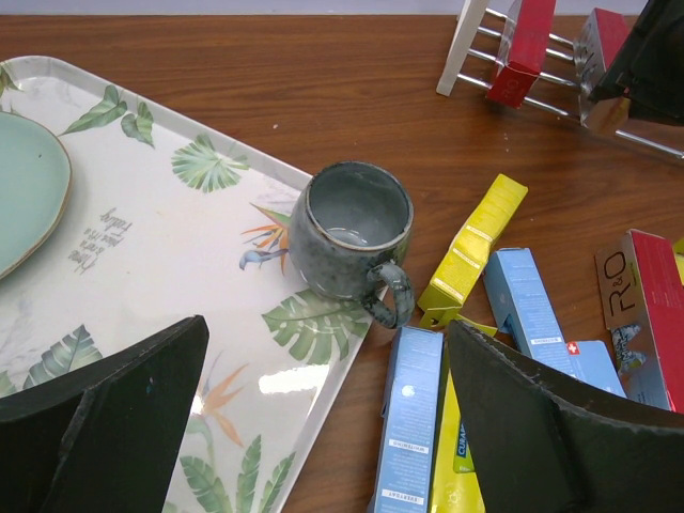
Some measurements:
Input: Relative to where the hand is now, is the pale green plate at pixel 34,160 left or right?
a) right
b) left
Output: b)
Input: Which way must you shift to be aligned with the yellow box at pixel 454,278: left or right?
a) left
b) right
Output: b)
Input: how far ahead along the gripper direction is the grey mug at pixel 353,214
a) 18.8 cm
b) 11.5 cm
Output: a)
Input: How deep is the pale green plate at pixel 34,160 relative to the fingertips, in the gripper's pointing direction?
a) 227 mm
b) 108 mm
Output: a)
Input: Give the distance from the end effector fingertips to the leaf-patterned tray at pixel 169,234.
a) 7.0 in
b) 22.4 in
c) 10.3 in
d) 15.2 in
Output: c)
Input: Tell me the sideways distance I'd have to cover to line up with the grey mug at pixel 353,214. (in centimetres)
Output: 1.3 cm to the right.
